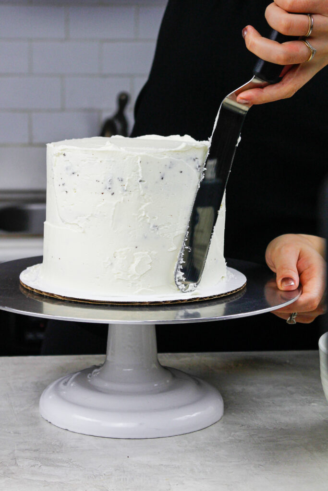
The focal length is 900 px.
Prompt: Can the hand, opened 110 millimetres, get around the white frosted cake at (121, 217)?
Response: No.

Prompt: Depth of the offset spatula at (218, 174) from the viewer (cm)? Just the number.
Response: 86.0

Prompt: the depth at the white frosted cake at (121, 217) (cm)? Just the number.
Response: 84.2

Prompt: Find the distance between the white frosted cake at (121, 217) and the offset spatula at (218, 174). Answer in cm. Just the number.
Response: 10.2

